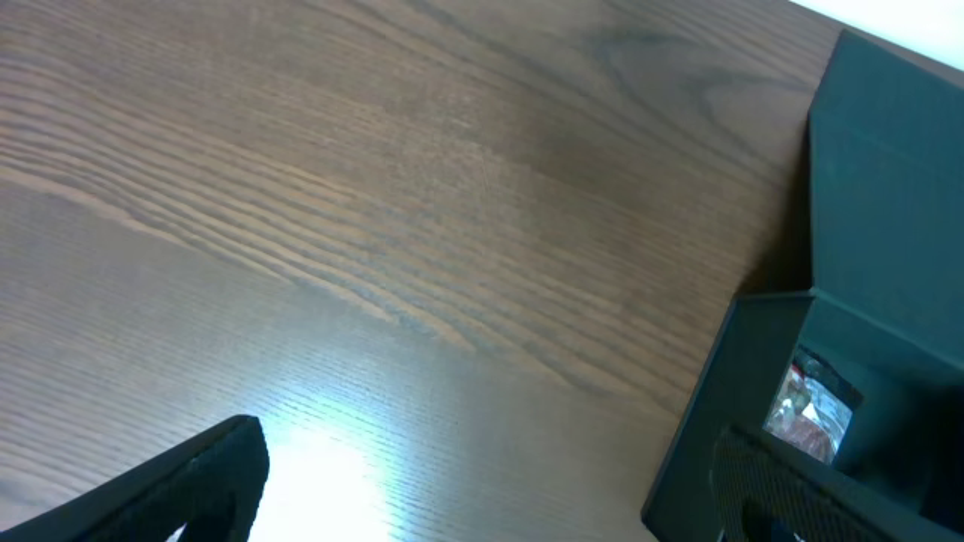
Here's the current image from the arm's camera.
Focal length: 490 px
**depth of the dark teal matte box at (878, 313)
1: 20 centimetres
2: 29 centimetres
3: 43 centimetres**
2

**How far do the fingertips need to slide left or right to match up with the dark teal matte box?
1: 24 centimetres left
2: 24 centimetres right**
2

